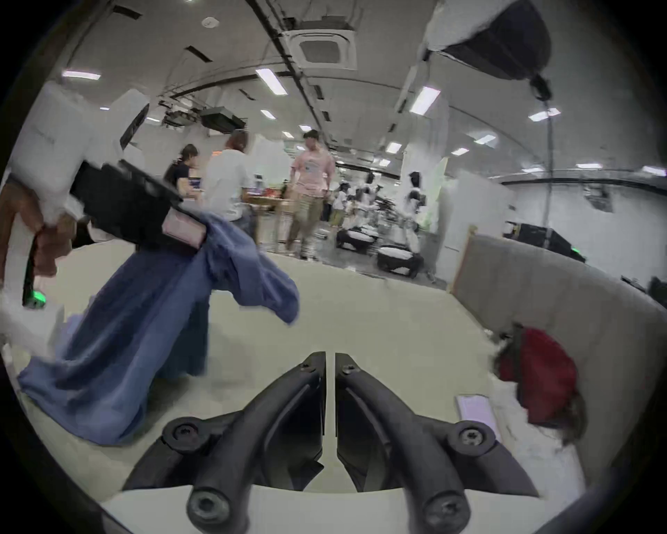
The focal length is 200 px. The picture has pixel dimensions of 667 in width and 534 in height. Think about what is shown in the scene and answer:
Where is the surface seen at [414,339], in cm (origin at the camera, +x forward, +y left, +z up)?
(49.0, -22.1, -19.6)

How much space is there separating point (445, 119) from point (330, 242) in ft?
17.035

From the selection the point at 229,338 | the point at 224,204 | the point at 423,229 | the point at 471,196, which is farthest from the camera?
the point at 423,229

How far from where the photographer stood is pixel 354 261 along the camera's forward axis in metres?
3.011

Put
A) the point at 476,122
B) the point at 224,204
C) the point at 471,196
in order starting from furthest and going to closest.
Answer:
the point at 476,122 > the point at 471,196 > the point at 224,204

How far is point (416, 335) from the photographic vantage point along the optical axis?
506 millimetres

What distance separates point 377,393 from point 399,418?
1.5 cm

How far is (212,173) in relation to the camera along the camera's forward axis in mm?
1165

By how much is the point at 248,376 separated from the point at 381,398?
1.011ft

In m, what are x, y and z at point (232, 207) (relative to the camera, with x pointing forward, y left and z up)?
(1.286, 0.733, 0.436)

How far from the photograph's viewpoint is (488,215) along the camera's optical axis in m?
2.284

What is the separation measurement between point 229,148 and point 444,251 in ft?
9.574

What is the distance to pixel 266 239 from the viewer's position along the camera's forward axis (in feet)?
10.758

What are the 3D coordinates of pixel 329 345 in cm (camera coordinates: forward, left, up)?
(41.9, 0.9, -17.3)

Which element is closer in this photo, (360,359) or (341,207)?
(360,359)

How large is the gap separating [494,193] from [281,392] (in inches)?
133.12

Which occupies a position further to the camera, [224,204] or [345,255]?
[345,255]

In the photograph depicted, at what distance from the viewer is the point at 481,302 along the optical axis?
0.654 meters

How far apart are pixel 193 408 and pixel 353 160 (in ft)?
27.187

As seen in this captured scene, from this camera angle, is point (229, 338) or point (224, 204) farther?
point (224, 204)

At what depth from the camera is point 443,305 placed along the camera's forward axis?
74.2 centimetres

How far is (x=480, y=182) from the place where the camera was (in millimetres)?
2190

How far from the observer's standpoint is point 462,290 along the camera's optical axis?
81.4 cm
